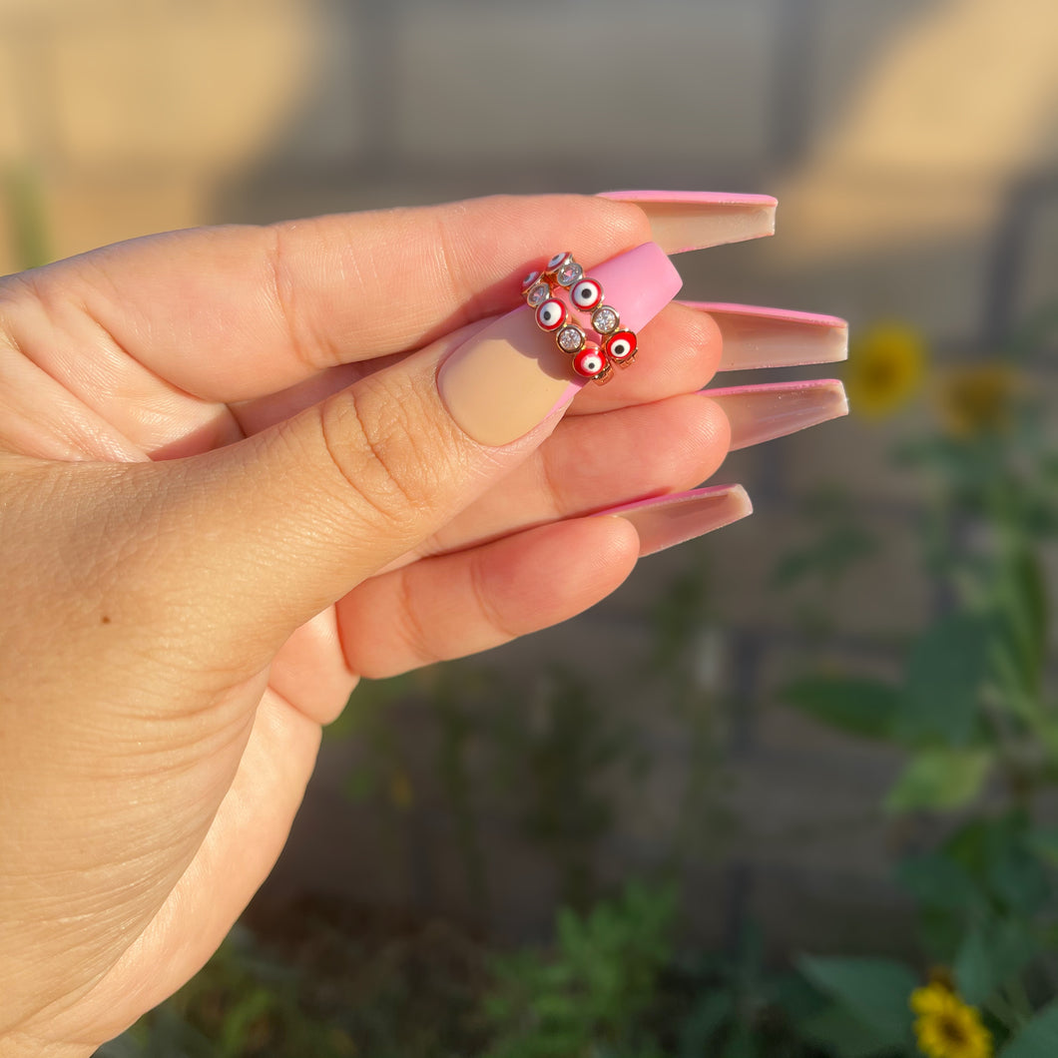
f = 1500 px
Pixel (500,432) sits 17.6 cm from the camera.
The estimated depth of the nude nail tip at (702,217) from the camera is 18.7 cm.
Looking through the camera, the long acrylic nail at (532,356) is about 17.7 cm away.
The depth of pixel (1020,644) minus the depth of pixel (13,778) comes out to 7.6 cm.
From the lens, pixel (20,874) is about 17.0 cm away.
